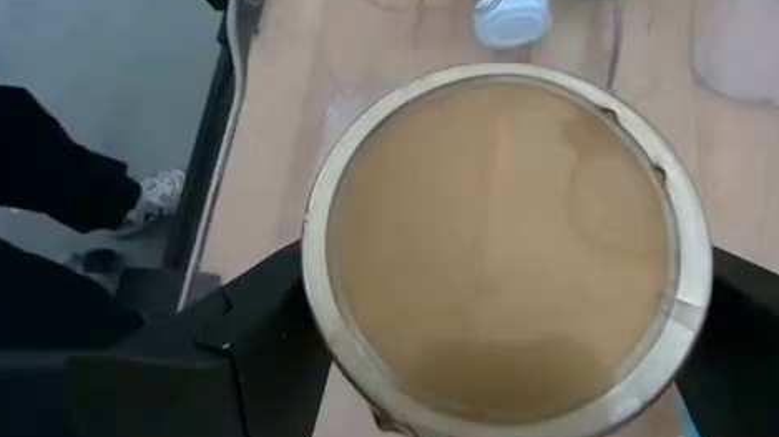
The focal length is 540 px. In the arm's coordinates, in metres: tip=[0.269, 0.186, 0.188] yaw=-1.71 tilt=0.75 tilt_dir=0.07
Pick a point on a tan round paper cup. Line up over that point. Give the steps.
Tan round paper cup: pixel (509, 241)
Going straight down, the gripper lands at: (489, 243)
Gap right in the image: about 0.006 m
Gap up in the image: about -0.006 m
Image right, in the arm's axes = (cos(yaw), sin(yaw)) = (cos(-1.71), sin(-1.71)) = (-0.139, -0.990)
Image up, in the arm's axes = (-sin(yaw), cos(yaw)) = (0.990, -0.139)
Move = gap right * image right + gap up * image up = 0.006 * (-0.139, -0.990) + (-0.006) * (0.990, -0.139) = (-0.007, -0.005) m
New position = tip + move = (0.269, 0.186) + (-0.007, -0.005) = (0.262, 0.181) m
Distance to move = sqrt((-0.007)^2 + (-0.005)^2) = 0.009 m
Lined up before moving (within 0.02 m)? 0.009 < 0.02, so yes
